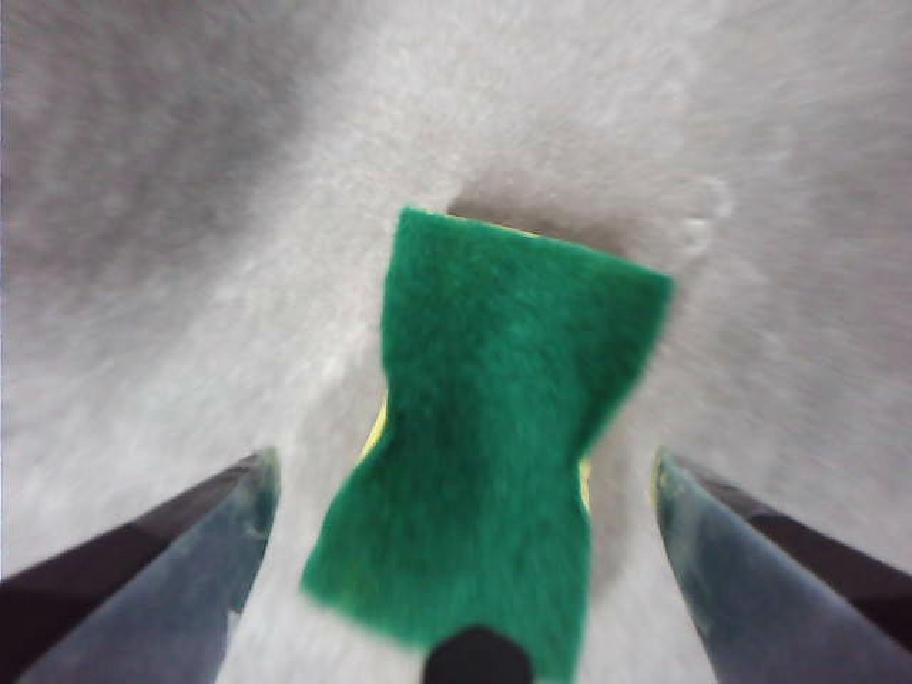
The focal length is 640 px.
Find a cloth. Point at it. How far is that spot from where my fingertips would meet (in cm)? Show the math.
Where the fingertips would meet: pixel (466, 464), depth ≈ 13.4 cm
Cloth: pixel (493, 442), depth ≈ 14.9 cm
Forward = object depth - fingertip depth = 14.9 - 13.4 = 1.5 cm
Right of the fingertips ≈ 0.6 cm
Down from the fingertips ≈ -0.2 cm
Straight-line distance = sqrt(forward^2 + right^2 + down^2) = sqrt(1.5^2 + 0.6^2 + (-0.2)^2) = 1.6 cm
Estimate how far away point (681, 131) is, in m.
0.182
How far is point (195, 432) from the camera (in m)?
0.190
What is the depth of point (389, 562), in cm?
15.1
